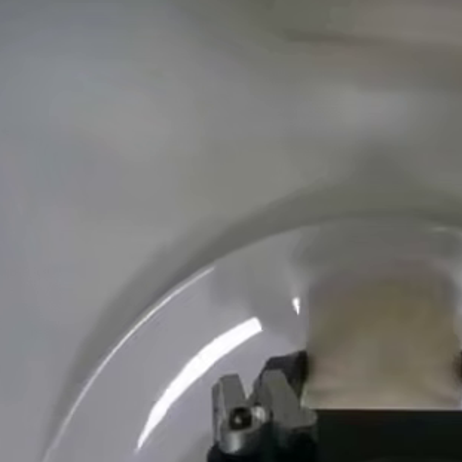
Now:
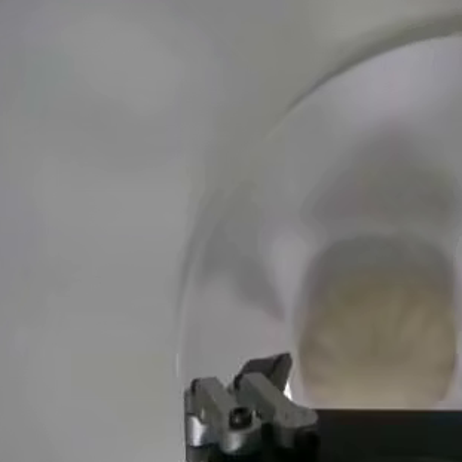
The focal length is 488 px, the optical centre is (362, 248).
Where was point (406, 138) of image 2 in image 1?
[274, 316]
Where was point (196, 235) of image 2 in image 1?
[63, 413]
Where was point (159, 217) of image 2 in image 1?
[24, 396]
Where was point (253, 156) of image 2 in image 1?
[121, 334]
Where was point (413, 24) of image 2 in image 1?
[287, 195]
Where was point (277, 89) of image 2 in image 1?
[149, 263]
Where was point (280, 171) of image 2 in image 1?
[145, 353]
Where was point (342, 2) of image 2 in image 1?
[216, 174]
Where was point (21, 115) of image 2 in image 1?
out of view
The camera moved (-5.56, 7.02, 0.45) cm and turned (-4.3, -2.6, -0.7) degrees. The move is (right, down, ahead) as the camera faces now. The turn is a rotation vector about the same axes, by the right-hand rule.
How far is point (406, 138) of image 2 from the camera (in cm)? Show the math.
Match in image 1: (274, 316)
Lens distortion: small
Corrected for the turn = (274, 316) rotated by (4.3, 2.6, 0.7) degrees = (297, 278)
Shift in y = 278 - 138 = 140 px
Pixels from centre = 278 - 248 = 30 px
Depth = (focal length · move down - pixels from centre · move ahead) / shift = (488 · 7.02 - 30 · 0.45) / 140 = (3425.76 - 13.5) / 140 = 3412.26 / 140 = 24.4 cm
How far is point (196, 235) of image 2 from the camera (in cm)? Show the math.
Match in image 1: (63, 413)
Lens distortion: small
Corrected for the turn = (63, 413) rotated by (4.3, 2.6, 0.7) degrees = (97, 366)
Shift in y = 366 - 235 = 131 px
Pixels from centre = 366 - 248 = 118 px
Depth = (focal length · move down - pixels from centre · move ahead) / shift = (488 · 7.02 - 118 · 0.45) / 131 = (3425.76 - 53.1) / 131 = 3372.66 / 131 = 25.7 cm
